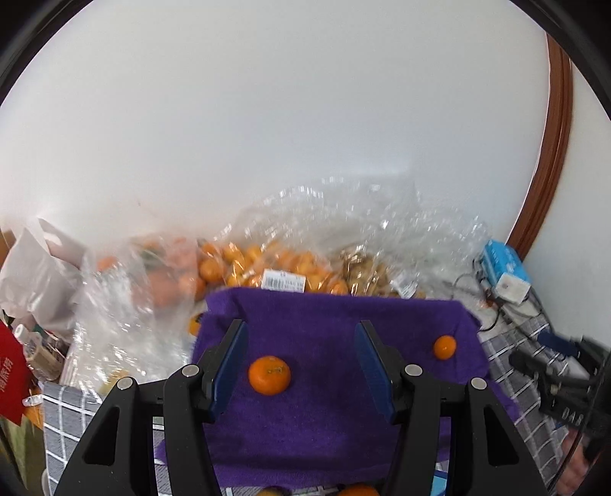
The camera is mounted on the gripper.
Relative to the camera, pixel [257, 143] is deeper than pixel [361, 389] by 0.068 metres.
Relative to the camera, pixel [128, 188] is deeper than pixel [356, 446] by 0.119 metres.
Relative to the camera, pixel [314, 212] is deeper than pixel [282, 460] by 0.163 metres.
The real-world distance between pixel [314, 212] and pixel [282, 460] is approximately 0.302 metres.
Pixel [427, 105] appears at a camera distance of 0.266 metres.
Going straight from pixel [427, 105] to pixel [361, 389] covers 0.409 metres.
